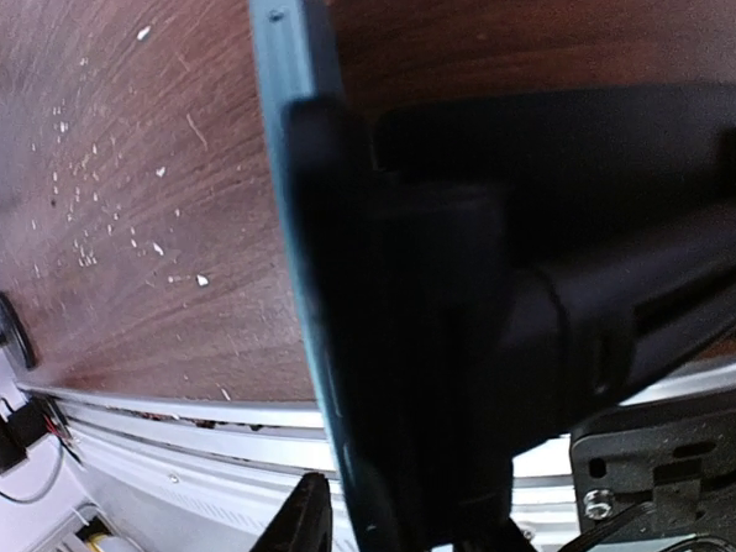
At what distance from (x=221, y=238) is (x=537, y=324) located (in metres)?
0.148

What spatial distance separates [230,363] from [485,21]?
0.182m

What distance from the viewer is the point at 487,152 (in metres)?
0.101

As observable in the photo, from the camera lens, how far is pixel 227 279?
0.175m

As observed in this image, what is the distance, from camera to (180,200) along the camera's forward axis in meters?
0.170

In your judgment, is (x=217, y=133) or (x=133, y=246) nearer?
(x=217, y=133)

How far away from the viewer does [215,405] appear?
224 millimetres

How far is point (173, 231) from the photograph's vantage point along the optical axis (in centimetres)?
18.0

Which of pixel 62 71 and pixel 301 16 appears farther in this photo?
pixel 62 71

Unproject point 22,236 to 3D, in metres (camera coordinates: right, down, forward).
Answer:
(-0.313, -0.033, 0.289)

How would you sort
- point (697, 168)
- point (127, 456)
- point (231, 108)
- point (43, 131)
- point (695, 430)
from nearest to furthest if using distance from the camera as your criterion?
point (697, 168)
point (695, 430)
point (231, 108)
point (43, 131)
point (127, 456)

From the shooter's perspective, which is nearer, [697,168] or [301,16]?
[301,16]

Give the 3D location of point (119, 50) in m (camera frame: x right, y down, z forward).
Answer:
(-0.120, -0.106, 0.155)

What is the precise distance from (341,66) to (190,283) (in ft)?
0.408

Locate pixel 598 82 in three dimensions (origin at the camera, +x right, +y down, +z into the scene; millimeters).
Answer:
(59, -50, 88)

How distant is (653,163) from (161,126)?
0.597 feet

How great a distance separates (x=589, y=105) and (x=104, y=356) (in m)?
0.339

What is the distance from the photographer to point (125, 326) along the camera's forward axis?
241 mm

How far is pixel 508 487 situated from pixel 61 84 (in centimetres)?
28.4

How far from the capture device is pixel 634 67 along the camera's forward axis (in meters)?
0.083

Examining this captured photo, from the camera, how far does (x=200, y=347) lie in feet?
0.675

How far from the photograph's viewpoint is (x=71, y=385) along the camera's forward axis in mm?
367

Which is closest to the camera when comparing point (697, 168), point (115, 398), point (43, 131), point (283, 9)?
point (283, 9)
